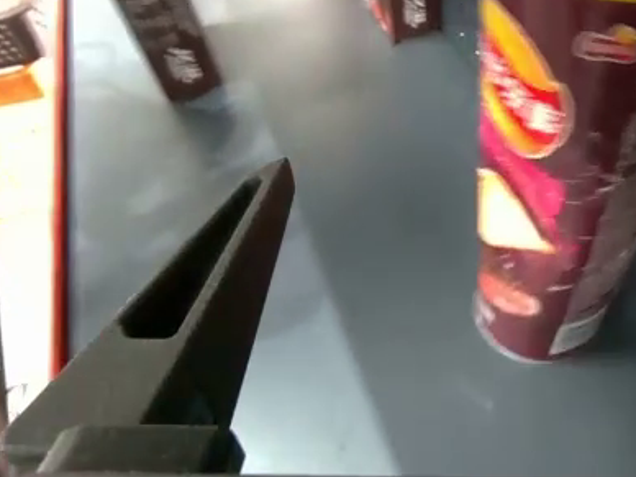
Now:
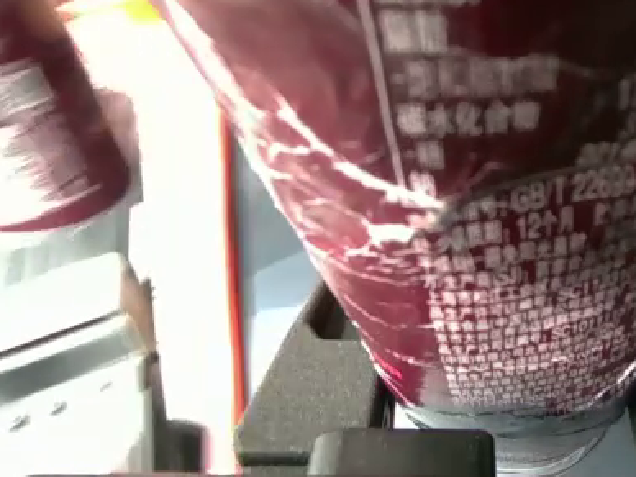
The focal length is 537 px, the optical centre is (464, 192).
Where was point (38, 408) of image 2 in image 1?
out of view
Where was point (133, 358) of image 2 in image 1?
out of view
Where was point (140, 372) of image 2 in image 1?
out of view
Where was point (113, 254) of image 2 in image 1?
out of view
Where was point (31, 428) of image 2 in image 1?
out of view
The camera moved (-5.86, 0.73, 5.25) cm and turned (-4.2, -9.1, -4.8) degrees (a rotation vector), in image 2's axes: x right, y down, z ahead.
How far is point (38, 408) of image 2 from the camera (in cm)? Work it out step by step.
In image 1: out of view, so can't triangulate
Depth by eye ≈ 36.7 cm
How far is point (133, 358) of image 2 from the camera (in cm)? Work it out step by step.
In image 1: out of view, so can't triangulate
Depth by eye ≈ 38.9 cm
